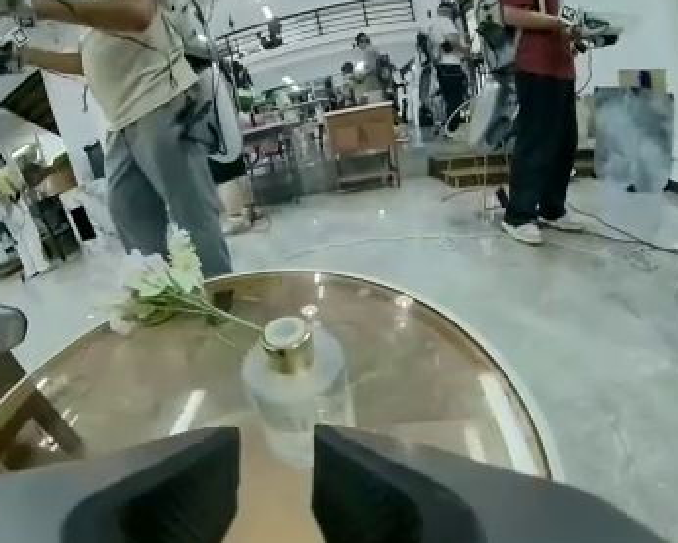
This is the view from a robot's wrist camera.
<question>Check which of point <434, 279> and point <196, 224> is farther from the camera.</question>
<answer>Point <434, 279>.</answer>
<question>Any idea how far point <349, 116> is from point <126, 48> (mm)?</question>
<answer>Roughly 1985 mm.</answer>
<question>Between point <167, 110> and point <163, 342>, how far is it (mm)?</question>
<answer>Best guess: 818 mm.</answer>
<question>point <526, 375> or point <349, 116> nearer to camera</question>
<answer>Point <526, 375> is in front.</answer>
